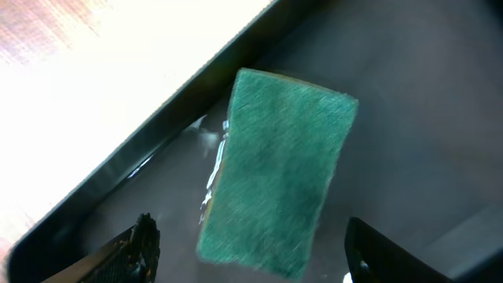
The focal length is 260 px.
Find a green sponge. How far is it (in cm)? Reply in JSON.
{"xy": [292, 117], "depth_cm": 11.0}
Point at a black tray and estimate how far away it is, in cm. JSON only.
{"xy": [405, 53], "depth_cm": 13.1}
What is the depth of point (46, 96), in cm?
14.1
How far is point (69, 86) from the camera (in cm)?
13.9
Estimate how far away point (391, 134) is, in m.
0.138
